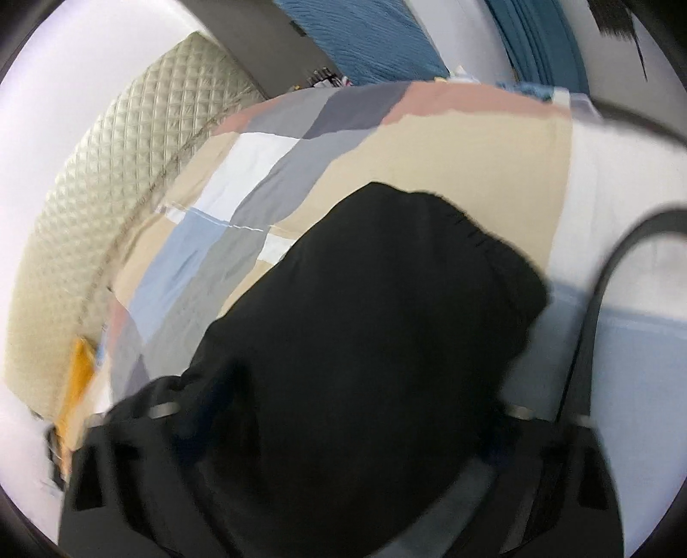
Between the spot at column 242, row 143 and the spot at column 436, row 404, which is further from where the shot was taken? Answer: The spot at column 242, row 143 is the farther one.
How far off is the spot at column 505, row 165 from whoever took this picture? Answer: Depth: 6.3 inches.
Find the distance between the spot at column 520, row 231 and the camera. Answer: Looks like 5.1 inches.
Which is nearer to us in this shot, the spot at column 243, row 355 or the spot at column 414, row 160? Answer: The spot at column 243, row 355, by the look of it.
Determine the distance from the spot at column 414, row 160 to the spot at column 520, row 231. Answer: Around 5.1 inches, point to point.
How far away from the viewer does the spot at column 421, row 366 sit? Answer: Close to 3.6 inches.
